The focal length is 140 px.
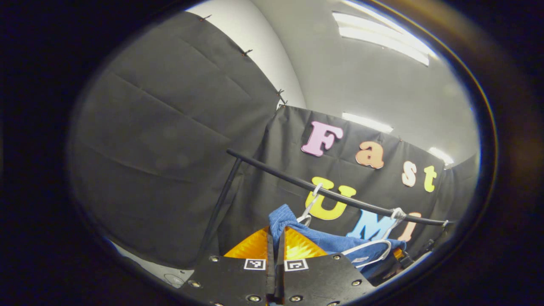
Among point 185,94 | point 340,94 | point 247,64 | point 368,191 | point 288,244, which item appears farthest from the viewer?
point 340,94

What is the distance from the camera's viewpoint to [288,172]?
35.35 inches

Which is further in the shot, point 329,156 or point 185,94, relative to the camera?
point 329,156

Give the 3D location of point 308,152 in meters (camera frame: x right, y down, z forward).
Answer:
(0.255, -0.021, 0.964)

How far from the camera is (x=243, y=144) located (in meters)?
1.014

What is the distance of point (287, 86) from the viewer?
5.407 ft

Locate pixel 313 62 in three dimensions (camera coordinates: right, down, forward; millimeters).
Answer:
(605, -1572, 1504)

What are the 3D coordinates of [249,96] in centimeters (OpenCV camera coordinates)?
(-19.3, -53.8, 98.0)

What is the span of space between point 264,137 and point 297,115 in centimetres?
35.6

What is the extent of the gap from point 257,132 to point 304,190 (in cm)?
63.7

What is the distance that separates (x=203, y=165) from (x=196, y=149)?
12.8 centimetres

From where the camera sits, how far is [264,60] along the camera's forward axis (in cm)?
109.9

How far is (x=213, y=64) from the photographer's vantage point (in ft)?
2.096

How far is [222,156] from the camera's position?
0.888 m

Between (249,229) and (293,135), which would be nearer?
(249,229)

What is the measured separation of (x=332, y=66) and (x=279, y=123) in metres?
1.447

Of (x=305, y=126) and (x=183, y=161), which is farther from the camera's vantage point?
(x=305, y=126)

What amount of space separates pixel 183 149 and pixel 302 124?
89.7cm

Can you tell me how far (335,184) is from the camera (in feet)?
2.734

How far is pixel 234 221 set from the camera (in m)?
0.801

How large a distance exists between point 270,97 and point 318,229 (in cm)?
130.4

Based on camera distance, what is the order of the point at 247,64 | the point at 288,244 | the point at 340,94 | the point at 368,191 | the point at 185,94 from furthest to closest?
the point at 340,94, the point at 247,64, the point at 368,191, the point at 185,94, the point at 288,244

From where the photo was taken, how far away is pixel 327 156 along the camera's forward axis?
0.931m
